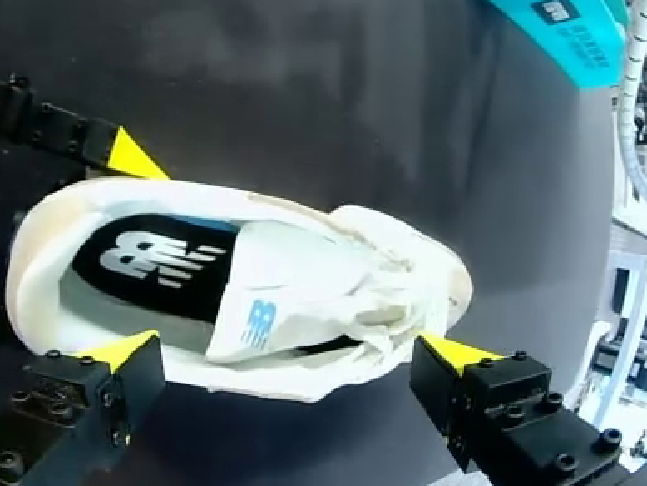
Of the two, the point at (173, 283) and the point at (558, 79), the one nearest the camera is the point at (173, 283).
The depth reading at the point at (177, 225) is 6.0 inches.
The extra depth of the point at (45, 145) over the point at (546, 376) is 2.0 inches.
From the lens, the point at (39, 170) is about 5.9 inches away.
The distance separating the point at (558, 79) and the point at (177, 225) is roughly 22.3 inches.
